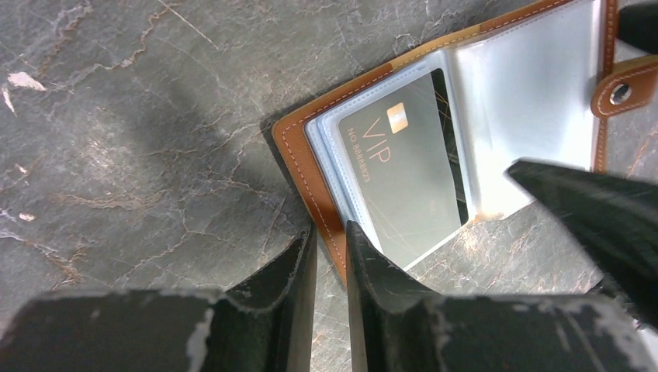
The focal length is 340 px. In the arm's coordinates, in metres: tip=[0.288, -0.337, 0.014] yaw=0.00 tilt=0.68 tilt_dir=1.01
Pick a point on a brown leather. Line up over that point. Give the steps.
Brown leather: pixel (634, 71)
Going straight down, the gripper lands at: (330, 228)
Offset right in the image ≈ 0.135 m
Offset up in the image ≈ 0.066 m
Image right, in the arm's axes = (cos(yaw), sin(yaw)) = (cos(0.00), sin(0.00)) = (1.000, 0.000)
Image up, in the arm's axes = (-sin(yaw), cos(yaw)) = (0.000, 1.000)
Move = offset right × image right + offset up × image up = 0.135 × (1.000, 0.000) + 0.066 × (0.000, 1.000) = (0.135, 0.066) m
New position = tip + move = (0.288, -0.337) + (0.135, 0.066) = (0.423, -0.271) m
Length of the move = √(0.135² + 0.066²) = 0.150 m
Lined up already (within 0.02 m)? 0.150 ≥ 0.02, so no
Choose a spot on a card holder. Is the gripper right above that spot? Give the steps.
Card holder: pixel (521, 63)
Going straight down, the gripper lands at: (330, 228)
Offset right in the image ≈ 0.083 m
Offset up in the image ≈ 0.070 m
Image right, in the arm's axes = (cos(yaw), sin(yaw)) = (cos(0.00), sin(0.00)) = (1.000, 0.000)
Image up, in the arm's axes = (-sin(yaw), cos(yaw)) = (0.000, 1.000)
Move = offset right × image right + offset up × image up = 0.083 × (1.000, 0.000) + 0.070 × (0.000, 1.000) = (0.083, 0.070) m
New position = tip + move = (0.288, -0.337) + (0.083, 0.070) = (0.371, -0.267) m
Length of the move = √(0.083² + 0.070²) = 0.109 m
Lined up (within 0.02 m)? 0.109 ≥ 0.02, so no
